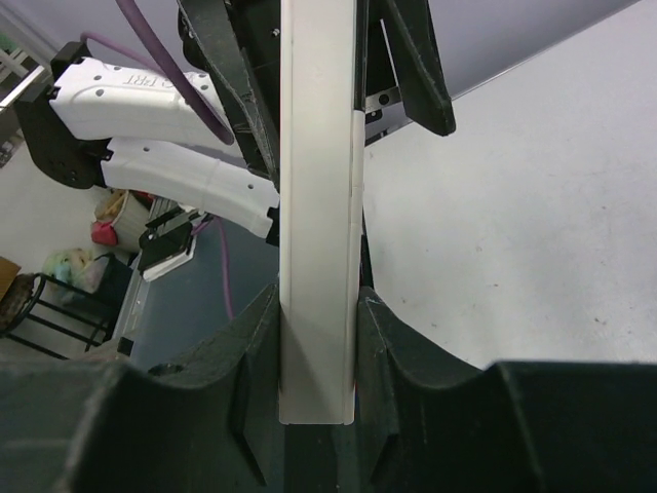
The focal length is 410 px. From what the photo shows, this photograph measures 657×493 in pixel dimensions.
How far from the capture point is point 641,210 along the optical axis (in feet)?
1.28

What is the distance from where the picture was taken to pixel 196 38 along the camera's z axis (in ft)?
0.61

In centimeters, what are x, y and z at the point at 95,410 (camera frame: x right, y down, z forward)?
(-1.8, 1.3, 3.1)

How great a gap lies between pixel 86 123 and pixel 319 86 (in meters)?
0.35

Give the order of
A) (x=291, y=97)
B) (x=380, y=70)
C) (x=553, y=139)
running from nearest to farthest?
1. (x=291, y=97)
2. (x=380, y=70)
3. (x=553, y=139)

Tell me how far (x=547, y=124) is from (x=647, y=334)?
0.29m

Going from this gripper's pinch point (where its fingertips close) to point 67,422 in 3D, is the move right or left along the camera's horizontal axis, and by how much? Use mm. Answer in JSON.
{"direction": "left", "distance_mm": 17}

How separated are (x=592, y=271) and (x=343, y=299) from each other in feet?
1.19

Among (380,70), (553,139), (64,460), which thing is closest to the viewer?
(64,460)

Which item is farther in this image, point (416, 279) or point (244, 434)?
point (416, 279)

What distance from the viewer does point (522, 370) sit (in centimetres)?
3.4

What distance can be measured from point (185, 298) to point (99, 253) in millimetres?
2126

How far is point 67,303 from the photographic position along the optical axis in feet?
6.89

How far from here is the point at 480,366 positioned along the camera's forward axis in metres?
0.40

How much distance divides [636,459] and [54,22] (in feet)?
2.90

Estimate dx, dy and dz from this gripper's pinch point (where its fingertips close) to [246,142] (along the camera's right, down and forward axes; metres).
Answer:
(-0.041, -0.075, 0.073)

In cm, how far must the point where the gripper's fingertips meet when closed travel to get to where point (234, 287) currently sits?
56.0

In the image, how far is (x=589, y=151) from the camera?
457mm

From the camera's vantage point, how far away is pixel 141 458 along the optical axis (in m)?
0.04

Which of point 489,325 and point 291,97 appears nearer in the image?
point 291,97

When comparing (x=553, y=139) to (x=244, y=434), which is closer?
(x=244, y=434)

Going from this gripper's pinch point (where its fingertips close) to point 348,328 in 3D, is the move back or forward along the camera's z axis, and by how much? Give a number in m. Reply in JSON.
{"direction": "back", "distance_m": 0.024}

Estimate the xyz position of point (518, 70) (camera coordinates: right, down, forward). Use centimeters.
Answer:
(28.6, -25.9, 59.4)

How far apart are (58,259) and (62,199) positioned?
53.6 cm

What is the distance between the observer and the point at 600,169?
0.44m

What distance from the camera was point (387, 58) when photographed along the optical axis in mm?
226

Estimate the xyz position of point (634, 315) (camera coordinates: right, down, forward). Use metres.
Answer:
(0.268, 0.061, 0.347)
